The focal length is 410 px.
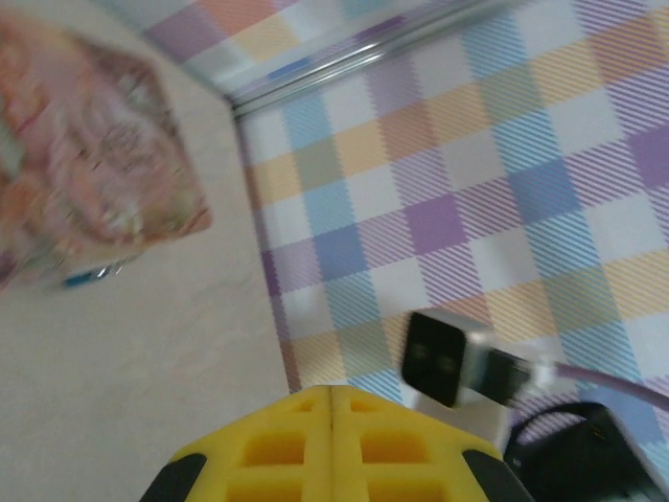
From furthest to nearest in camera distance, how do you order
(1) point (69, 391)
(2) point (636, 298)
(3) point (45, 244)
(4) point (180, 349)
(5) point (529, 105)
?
(5) point (529, 105), (2) point (636, 298), (4) point (180, 349), (1) point (69, 391), (3) point (45, 244)

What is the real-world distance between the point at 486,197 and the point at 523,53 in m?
0.249

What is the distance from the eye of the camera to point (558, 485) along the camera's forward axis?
21.6 centimetres

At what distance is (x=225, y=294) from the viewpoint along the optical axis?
1.898 ft

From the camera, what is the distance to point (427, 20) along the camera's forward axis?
70.5 cm

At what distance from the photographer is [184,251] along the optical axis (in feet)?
1.695

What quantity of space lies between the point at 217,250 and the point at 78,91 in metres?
0.311

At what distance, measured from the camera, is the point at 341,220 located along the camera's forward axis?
761 mm

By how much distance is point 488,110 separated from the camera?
692 millimetres

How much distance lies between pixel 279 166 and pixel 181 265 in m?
0.368

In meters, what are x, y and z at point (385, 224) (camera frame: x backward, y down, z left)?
(-0.733, -0.050, -0.101)

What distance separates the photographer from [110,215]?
0.996 feet

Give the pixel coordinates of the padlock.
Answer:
(82, 277)

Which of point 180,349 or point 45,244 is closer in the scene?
point 45,244

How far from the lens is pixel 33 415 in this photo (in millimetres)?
295

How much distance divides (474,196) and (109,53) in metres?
0.555

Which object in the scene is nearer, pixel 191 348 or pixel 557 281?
pixel 191 348

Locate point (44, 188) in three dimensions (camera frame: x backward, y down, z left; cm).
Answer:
(-25.7, -4.0, 18.0)
